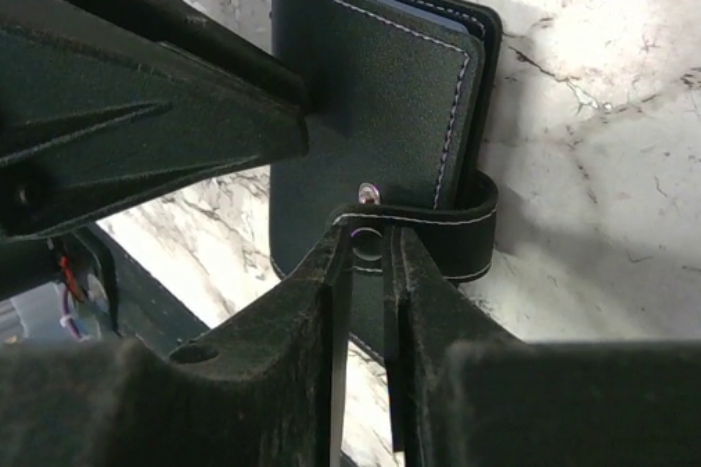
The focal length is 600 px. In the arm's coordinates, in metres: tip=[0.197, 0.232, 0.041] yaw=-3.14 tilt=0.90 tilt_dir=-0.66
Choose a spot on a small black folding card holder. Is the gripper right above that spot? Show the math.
Small black folding card holder: pixel (387, 45)
Spot straight below the gripper: (407, 220)
Error right in the image ≈ -0.007 m
Error up in the image ≈ 0.045 m
Image right, in the arm's axes = (cos(yaw), sin(yaw)) = (cos(-3.14), sin(-3.14)) = (-1.000, -0.002)
Image up, in the arm's axes = (-sin(yaw), cos(yaw)) = (0.002, -1.000)
Move = error right · image right + error up · image up = -0.007 · (-1.000, -0.002) + 0.045 · (0.002, -1.000) = (0.007, -0.045) m
New position = tip + move = (0.197, 0.232) + (0.007, -0.045) = (0.204, 0.187) m
Length of the move = √(0.007² + (-0.045)²) = 0.046 m
Lined up (within 0.02 m)? 0.046 ≥ 0.02, so no
